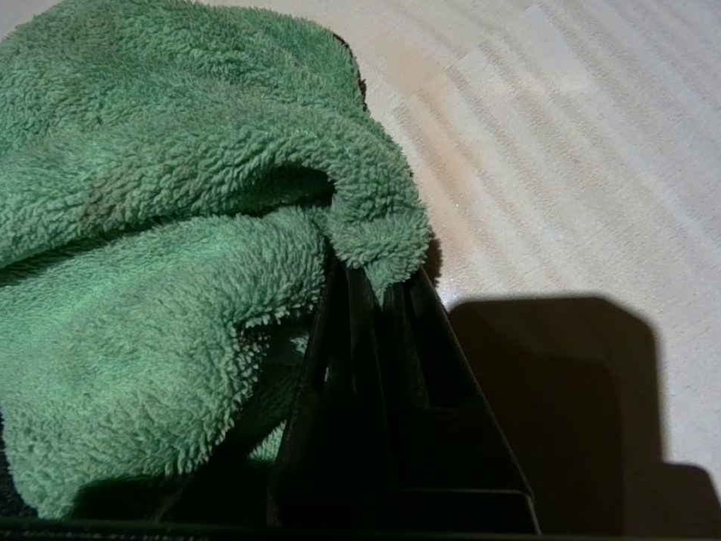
### For this image, determine the depth of the spot at pixel (550, 464). A rough figure will do.
12 cm

### Estimate the true distance between the spot at pixel (665, 506) and the spot at pixel (469, 123). A rough figure will do.
11 cm

### How far away does the spot at pixel (622, 153) sit from the point where this was shot? A rough figure will do.
13 cm

### Depth to the spot at pixel (589, 406), please. A rough figure will do.
12 cm

### Any idea how far the spot at pixel (595, 451) is from the spot at pixel (676, 93)? A rough figure will do.
10 cm

### Tell me the distance from the viewpoint to the spot at pixel (676, 93). A rough figure will do.
13 cm

### Length of the straight line joining the spot at pixel (550, 464) and the spot at pixel (622, 153)? A rough figure will do.
8 cm

